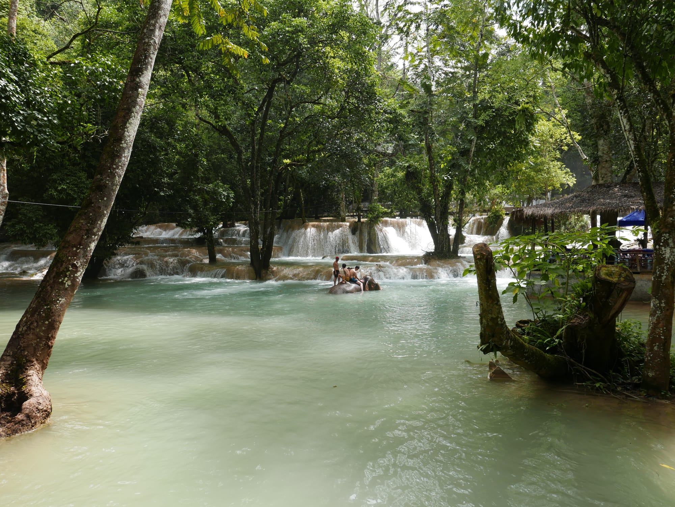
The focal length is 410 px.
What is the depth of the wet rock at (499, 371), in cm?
534.4
